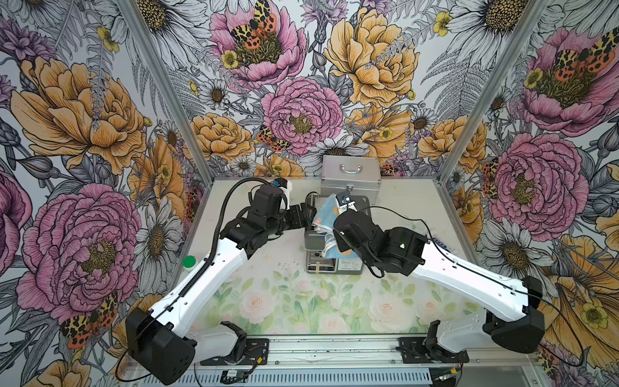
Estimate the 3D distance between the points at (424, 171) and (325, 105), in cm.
63.4
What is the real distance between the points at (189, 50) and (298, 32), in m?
0.37
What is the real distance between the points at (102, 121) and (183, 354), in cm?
62.1
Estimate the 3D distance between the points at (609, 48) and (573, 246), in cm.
47.6
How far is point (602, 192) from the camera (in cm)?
57.7
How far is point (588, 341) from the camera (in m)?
0.61
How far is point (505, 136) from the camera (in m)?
0.87
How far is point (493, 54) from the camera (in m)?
0.84
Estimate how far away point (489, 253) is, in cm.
95.0
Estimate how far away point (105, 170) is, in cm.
65.5
